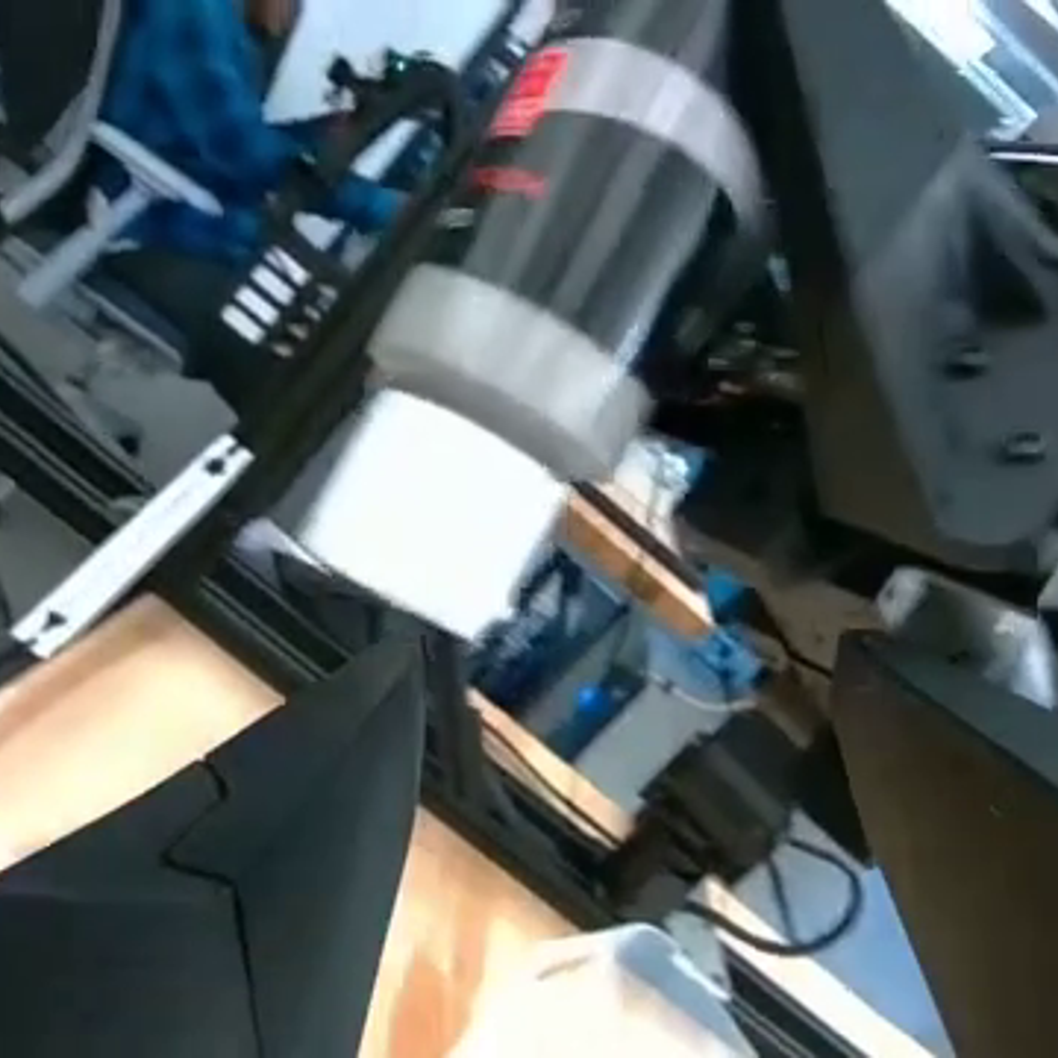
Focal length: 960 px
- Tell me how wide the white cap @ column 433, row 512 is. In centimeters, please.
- roughly 2.5 centimeters
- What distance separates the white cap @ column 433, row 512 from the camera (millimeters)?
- roughly 107 millimeters
